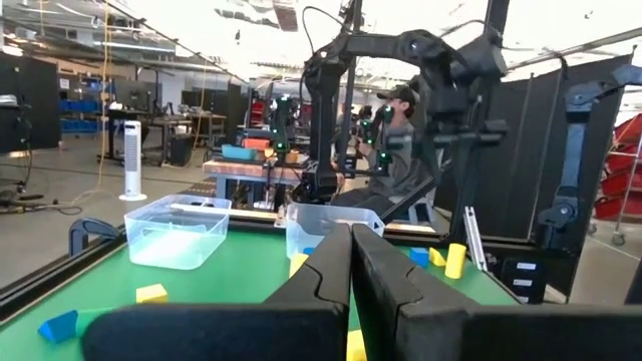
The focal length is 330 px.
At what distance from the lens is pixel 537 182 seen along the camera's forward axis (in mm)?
2281

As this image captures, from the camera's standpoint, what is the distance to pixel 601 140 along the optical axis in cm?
203.0

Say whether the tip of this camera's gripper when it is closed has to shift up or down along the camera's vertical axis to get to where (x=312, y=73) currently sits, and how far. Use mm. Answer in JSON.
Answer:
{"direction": "up", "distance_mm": 260}

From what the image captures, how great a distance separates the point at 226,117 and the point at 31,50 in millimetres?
2864

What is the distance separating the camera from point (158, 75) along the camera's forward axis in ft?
16.026

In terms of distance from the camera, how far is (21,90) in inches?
144.99

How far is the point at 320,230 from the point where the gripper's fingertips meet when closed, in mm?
648

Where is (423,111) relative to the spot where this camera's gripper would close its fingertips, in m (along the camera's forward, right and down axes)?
(0.416, 0.153, -0.136)

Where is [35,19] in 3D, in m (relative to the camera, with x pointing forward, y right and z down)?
(4.480, -3.996, -2.283)

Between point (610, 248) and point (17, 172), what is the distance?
23.349 ft

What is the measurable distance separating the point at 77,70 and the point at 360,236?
6162 millimetres

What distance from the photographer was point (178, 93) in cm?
496.6

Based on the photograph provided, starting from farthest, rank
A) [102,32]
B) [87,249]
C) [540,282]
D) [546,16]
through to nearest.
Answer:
[102,32], [546,16], [540,282], [87,249]

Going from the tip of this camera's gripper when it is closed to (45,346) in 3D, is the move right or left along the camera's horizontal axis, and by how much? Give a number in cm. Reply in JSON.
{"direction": "left", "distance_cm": 32.2}

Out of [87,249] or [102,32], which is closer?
[87,249]

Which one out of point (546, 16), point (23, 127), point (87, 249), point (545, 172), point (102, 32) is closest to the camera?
point (87, 249)

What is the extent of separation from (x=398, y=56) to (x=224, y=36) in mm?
4711

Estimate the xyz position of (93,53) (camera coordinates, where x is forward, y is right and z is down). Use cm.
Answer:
(471.3, -336.4, -190.8)

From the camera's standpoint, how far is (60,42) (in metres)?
4.639

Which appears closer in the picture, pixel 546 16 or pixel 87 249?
pixel 87 249

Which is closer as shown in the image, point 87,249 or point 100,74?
point 87,249

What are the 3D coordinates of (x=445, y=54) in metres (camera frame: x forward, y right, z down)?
(0.517, 0.196, -0.206)

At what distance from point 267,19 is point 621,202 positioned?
4785 mm

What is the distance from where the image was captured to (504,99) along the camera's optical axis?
9.135ft

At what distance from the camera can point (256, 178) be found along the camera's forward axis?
5.770 ft

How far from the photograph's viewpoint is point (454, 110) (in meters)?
0.504

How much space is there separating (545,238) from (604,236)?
3991 millimetres
